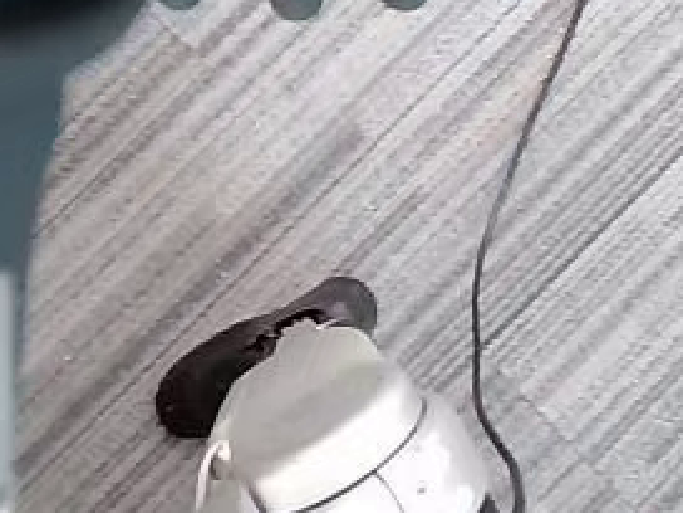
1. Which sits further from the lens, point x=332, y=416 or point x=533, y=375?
point x=533, y=375
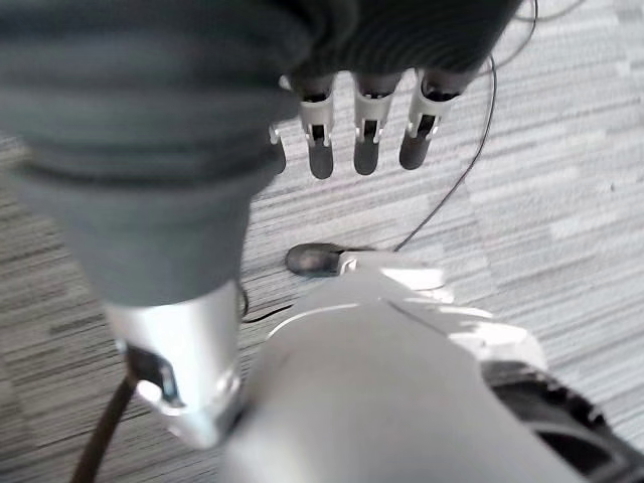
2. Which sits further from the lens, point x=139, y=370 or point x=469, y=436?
point x=469, y=436
